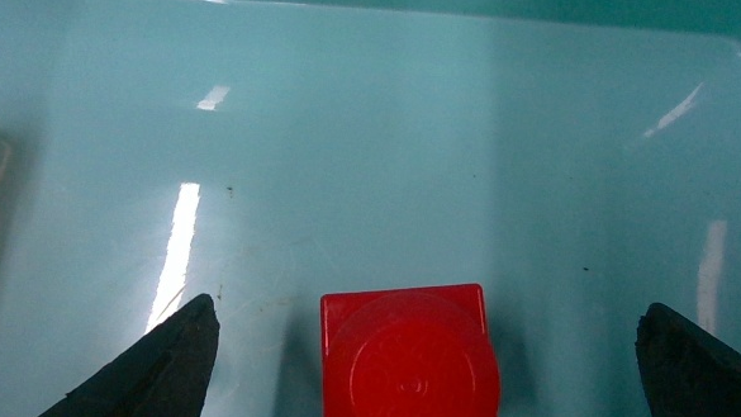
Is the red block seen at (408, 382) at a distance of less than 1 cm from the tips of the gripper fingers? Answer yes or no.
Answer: No.
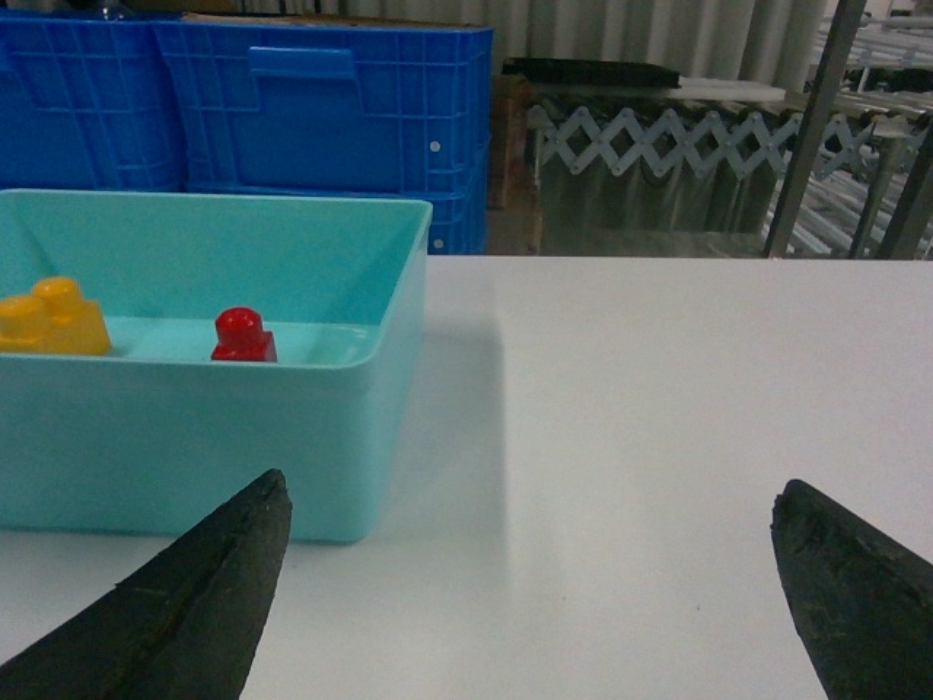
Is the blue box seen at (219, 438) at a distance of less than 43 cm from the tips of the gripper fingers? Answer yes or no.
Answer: Yes.
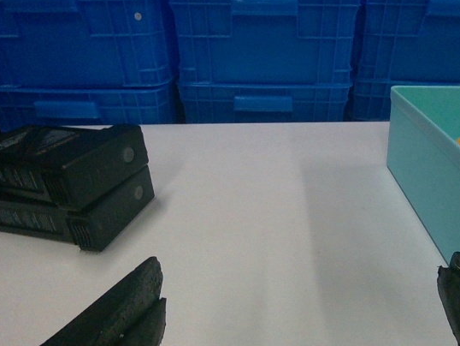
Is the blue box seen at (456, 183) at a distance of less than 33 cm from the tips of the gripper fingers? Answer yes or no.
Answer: Yes.
